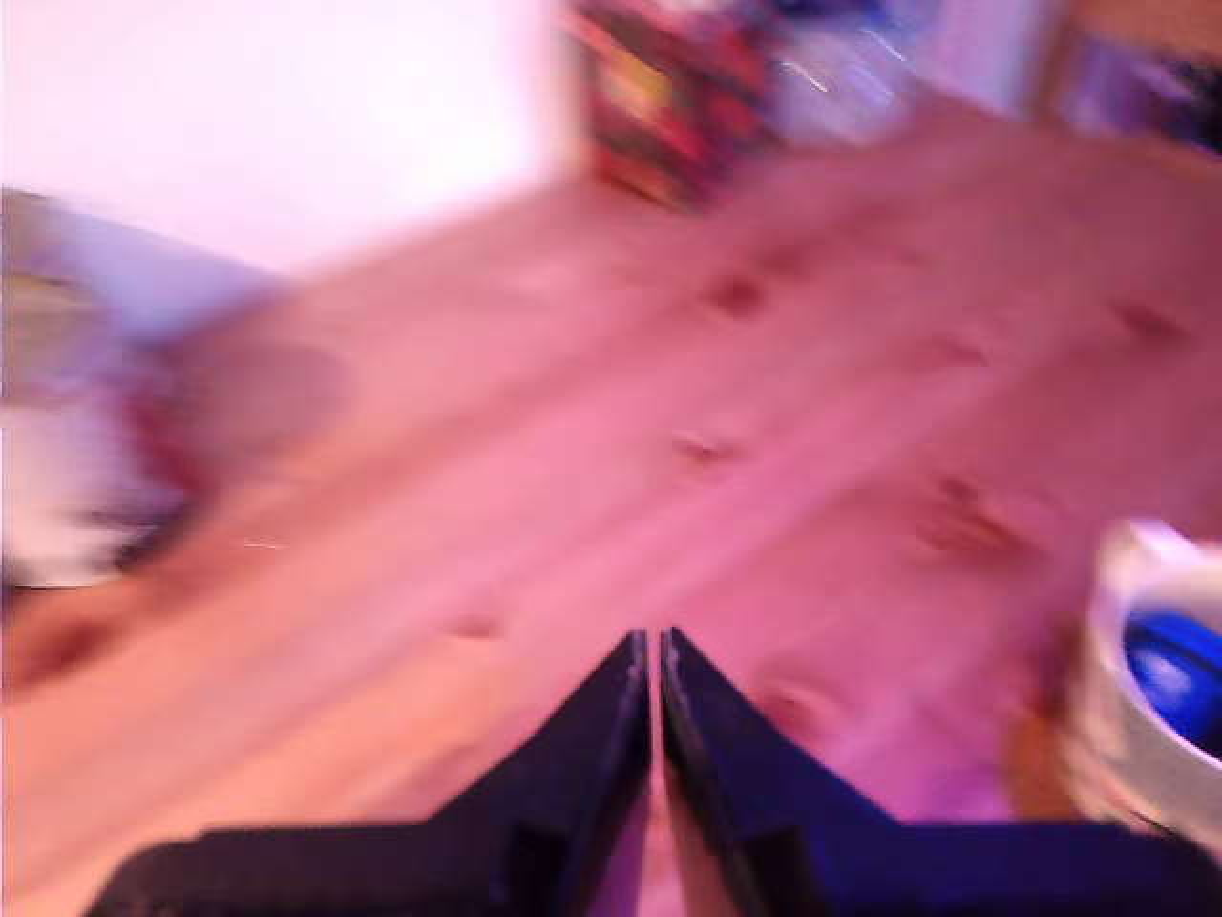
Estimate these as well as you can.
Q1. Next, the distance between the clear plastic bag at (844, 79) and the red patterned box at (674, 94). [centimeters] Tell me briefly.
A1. Straight line: 16.5 cm.

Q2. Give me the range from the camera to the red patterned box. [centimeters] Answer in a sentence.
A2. That's 57.4 cm.

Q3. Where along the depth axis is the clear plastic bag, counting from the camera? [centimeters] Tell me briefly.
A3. Roughly 65.8 cm from the viewpoint.

